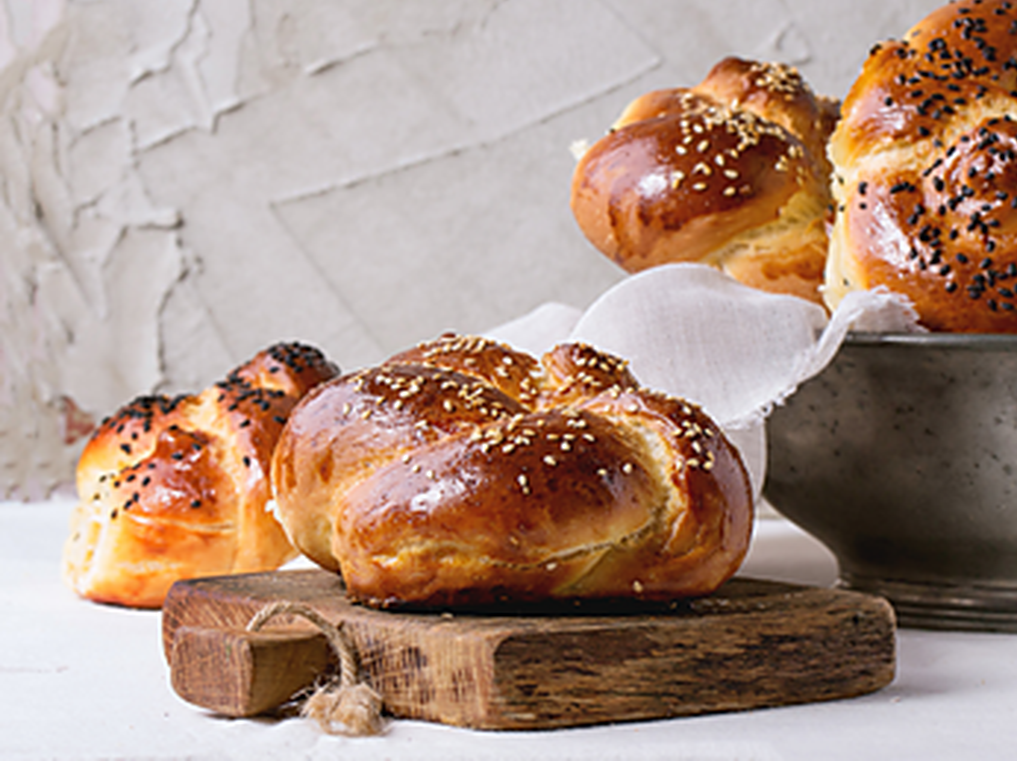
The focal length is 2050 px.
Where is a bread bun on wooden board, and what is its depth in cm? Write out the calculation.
Position in the image: (509, 483)
Edge pixels: (274, 465), (750, 500)
Size in the image = √((750 - 274)² + (500 - 465)²) = 477 px
True size ≈ 11.6 cm
Depth = focal length × true size / size in the image = 2050 × 11.6 / 477 = 49.9 cm
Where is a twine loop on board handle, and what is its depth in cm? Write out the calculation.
Position in the image: (345, 691)
Edge pixels: (283, 603), (368, 736)
Size in the image = √((368 - 283)² + (736 - 603)²) = 158 px
True size ≈ 3.5 cm
Depth = focal length × true size / size in the image = 2050 × 3.5 / 158 = 45.4 cm
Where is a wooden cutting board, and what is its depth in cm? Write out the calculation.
Position in the image: (533, 653)
Edge pixels: (163, 642), (892, 653)
Size in the image = √((892 - 163)² + (653 - 642)²) = 729 px
True size ≈ 16.8 cm
Depth = focal length × true size / size in the image = 2050 × 16.8 / 729 = 47.2 cm
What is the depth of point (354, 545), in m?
0.49
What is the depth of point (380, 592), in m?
0.49
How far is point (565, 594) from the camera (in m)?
0.49
